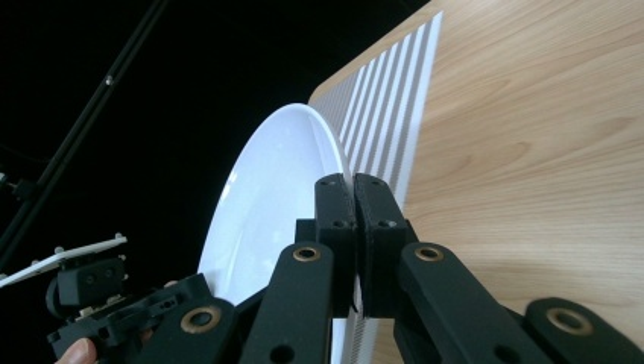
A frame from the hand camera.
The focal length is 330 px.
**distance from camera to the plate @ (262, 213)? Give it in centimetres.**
22.5 centimetres

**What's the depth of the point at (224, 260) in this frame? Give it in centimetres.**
24.0 centimetres

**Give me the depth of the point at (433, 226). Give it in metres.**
0.249 metres

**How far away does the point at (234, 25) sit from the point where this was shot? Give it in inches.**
48.0 inches

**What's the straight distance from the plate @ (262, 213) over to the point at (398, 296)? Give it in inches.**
6.3 inches

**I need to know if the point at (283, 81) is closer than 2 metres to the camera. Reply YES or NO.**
YES

